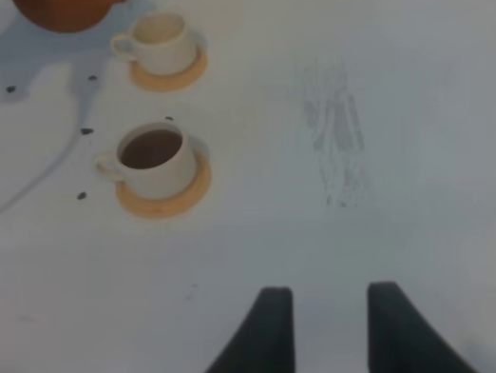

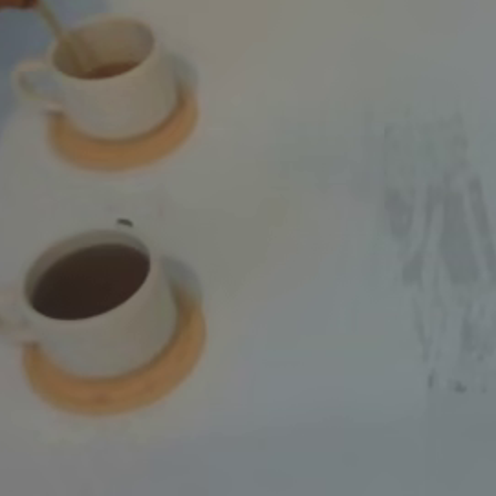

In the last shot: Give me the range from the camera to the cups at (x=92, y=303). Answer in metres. 0.423 meters.
